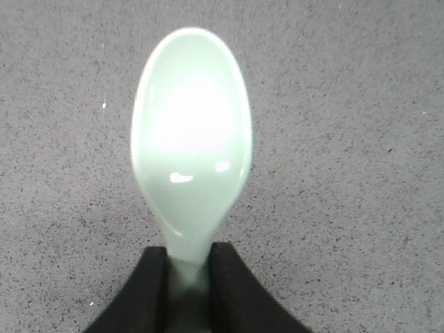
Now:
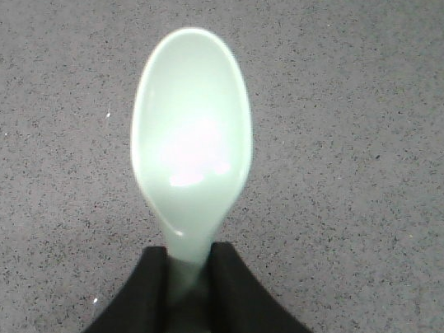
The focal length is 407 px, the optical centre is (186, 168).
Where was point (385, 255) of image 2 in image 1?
[396, 256]
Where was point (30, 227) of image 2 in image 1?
[22, 226]
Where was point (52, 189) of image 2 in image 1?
[45, 185]
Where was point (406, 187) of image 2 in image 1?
[419, 183]
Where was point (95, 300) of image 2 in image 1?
[92, 303]
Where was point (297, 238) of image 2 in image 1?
[304, 238]
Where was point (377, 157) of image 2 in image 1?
[389, 150]
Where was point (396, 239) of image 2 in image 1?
[408, 238]
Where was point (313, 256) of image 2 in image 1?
[320, 257]
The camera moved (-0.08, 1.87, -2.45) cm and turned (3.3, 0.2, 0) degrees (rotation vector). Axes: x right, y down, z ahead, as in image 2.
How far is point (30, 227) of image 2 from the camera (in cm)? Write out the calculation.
Same point in image 1: (22, 226)
Lens distortion: small
Corrected for the turn = (22, 226) rotated by (-3.3, -0.2, 0) degrees = (19, 250)
Disparity in y = 250 - 227 = 23 px
Pixels from centre = 250 - 168 = 82 px
Depth = (focal length * move down - pixels from centre * move ahead) / disparity = (407 * 1.87 - 82 * (-2.45)) / 23 = (761.09 - (-200.9)) / 23 = 961.99 / 23 = 41.8 cm
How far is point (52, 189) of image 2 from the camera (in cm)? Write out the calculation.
Same point in image 1: (45, 185)
Lens distortion: small
Corrected for the turn = (45, 185) rotated by (-3.3, -0.2, 0) degrees = (43, 209)
Disparity in y = 209 - 189 = 20 px
Pixels from centre = 209 - 168 = 41 px
Depth = (focal length * move down - pixels from centre * move ahead) / disparity = (407 * 1.87 - 41 * (-2.45)) / 20 = (761.09 - (-100.45)) / 20 = 861.54 / 20 = 43.1 cm
